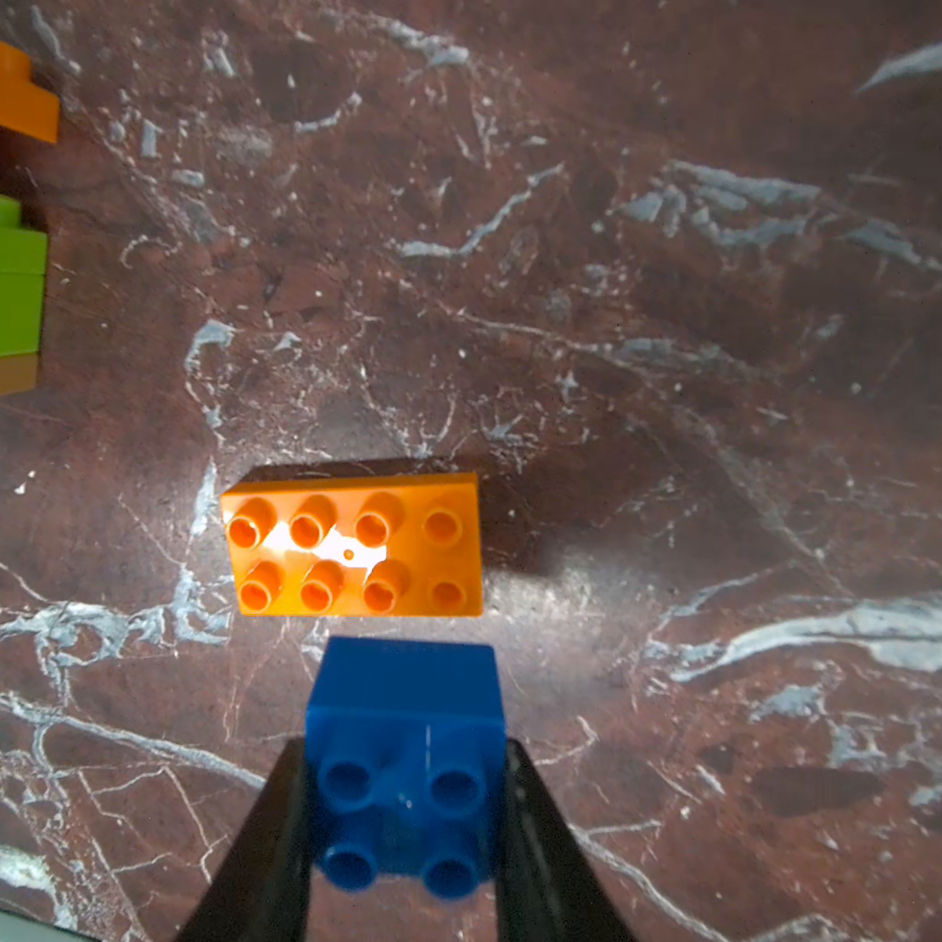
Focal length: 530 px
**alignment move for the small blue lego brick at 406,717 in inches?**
0.0 inches right, then 0.7 inches up.

